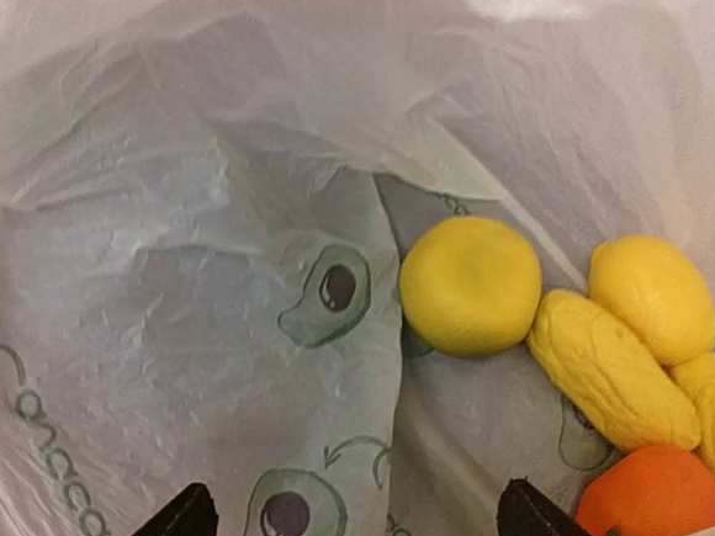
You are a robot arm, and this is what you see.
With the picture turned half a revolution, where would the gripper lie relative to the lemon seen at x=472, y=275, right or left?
Right.
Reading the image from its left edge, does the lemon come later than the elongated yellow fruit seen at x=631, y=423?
No.
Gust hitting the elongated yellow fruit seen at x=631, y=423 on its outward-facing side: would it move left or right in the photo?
Left.
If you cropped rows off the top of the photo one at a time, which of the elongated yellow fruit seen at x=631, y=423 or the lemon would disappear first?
The lemon.
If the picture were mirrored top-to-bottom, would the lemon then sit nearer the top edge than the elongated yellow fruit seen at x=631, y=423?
No.
